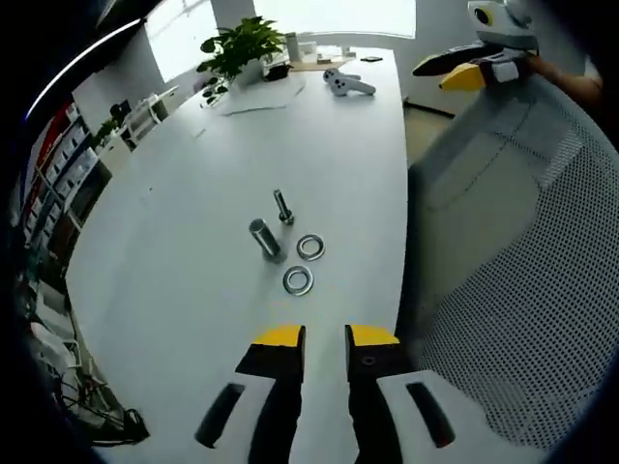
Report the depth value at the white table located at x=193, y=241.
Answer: 0.287 meters
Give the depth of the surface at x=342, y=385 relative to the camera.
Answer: 0.175 meters
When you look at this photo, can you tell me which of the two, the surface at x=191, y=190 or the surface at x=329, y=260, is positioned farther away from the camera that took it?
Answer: the surface at x=191, y=190
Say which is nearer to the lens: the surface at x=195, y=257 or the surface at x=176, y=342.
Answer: the surface at x=176, y=342
